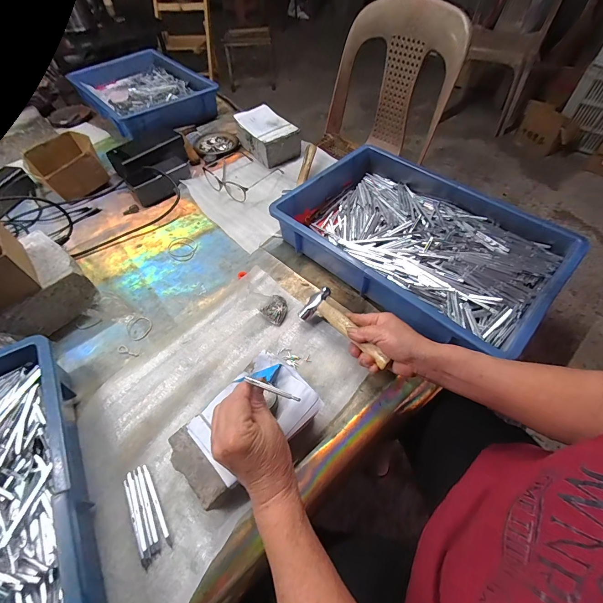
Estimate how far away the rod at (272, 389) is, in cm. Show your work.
Edges: (243, 378), (300, 400)
True span ~ 6.0 cm
Apparent span = sqrt((300 - 243)**2 + (400 - 378)**2) = 61 px
Focal length ~ 310 px
Distance = focal length * true span / apparent span = 310 * 6.0 / 61 = 30.5 cm
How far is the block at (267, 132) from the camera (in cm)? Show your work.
Edges: (258, 105), (279, 165)
True span ~ 15.6 cm
Apparent span = sqrt((279 - 258)**2 + (165 - 105)**2) = 64 px
Distance = focal length * true span / apparent span = 310 * 15.6 / 64 = 75.6 cm
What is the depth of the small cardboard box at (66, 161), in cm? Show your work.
Edges: (52, 137), (84, 198)
True span ~ 15.3 cm
Apparent span = sqrt((84 - 52)**2 + (198 - 137)**2) = 69 px
Distance = focal length * true span / apparent span = 310 * 15.3 / 69 = 68.7 cm
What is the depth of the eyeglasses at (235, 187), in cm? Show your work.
Edges: (202, 167), (283, 173)
True span ~ 18.7 cm
Apparent span = sqrt((283 - 202)**2 + (173 - 167)**2) = 81 px
Distance = focal length * true span / apparent span = 310 * 18.7 / 81 = 71.6 cm
